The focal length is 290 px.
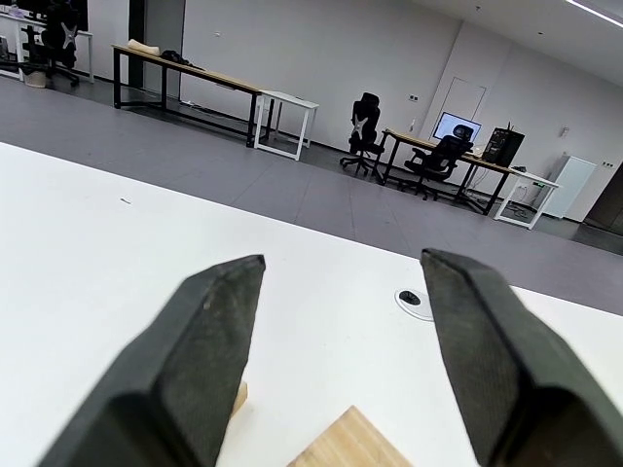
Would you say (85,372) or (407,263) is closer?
(85,372)

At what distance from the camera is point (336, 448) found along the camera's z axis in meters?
0.184

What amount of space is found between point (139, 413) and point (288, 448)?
0.169 meters

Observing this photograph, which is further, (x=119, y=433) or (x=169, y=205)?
(x=169, y=205)

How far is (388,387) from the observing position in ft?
0.839

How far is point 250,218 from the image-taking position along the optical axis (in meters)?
0.469

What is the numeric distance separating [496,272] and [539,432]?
34mm

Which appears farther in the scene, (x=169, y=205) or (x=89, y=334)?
(x=169, y=205)

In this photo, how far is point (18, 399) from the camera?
164 mm

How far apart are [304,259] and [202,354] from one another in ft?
1.128

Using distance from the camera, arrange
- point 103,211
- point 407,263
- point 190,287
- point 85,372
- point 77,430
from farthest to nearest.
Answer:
point 407,263 → point 103,211 → point 85,372 → point 190,287 → point 77,430

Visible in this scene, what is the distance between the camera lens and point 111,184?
43.1cm

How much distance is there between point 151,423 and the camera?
0.052 m

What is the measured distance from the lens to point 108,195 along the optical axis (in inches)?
15.79

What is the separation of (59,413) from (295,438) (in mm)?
137

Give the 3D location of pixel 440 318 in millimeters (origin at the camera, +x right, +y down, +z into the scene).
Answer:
(32, 20, 84)

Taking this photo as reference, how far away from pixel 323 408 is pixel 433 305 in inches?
6.62

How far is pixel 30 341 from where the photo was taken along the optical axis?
0.197 meters

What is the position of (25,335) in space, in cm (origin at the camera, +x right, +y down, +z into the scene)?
(-20.8, 5.9, 20.0)

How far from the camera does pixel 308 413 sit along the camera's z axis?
0.692 feet

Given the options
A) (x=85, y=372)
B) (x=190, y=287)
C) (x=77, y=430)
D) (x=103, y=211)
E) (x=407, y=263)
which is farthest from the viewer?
(x=407, y=263)

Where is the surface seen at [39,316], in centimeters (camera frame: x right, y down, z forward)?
(-21.4, 5.0, 21.6)
